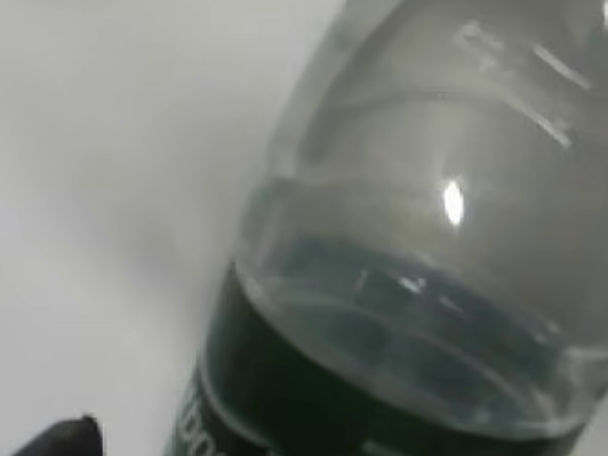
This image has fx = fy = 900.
**Question:** How far does the camera sit from point [341, 455]?
[1] 7.5cm
[2] 11.9cm
**Answer:** 2

**Question:** Relative to the camera, is point [394, 431] farther off than point [77, 350]?
[1] No
[2] Yes
**Answer:** 1

**Question:** Let me know the depth of point [196, 215].
[1] 17.7cm
[2] 34.8cm
[3] 9.0cm
**Answer:** 1

**Question:** Where along the depth axis is point [141, 92], counting from the camera?
[1] 17.2cm
[2] 34.0cm
**Answer:** 1

**Question:** What's the distance from my viewpoint to point [325, 370]?
[1] 4.2cm
[2] 19.9cm
[3] 11.9cm
[4] 7.1cm
**Answer:** 3

**Question:** Let me know the depth of point [585, 237].
[1] 22.8cm
[2] 16.1cm
**Answer:** 2

**Question:** Roughly how far is point [77, 350] from point [196, 215] in the actual scene?
[1] 4.2cm
[2] 2.0cm
**Answer:** 1

